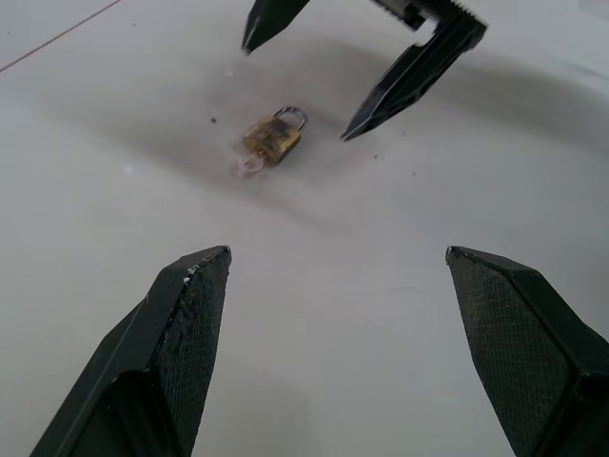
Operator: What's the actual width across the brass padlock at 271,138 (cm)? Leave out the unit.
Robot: 2.5
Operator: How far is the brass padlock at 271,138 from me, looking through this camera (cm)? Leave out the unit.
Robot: 20.2
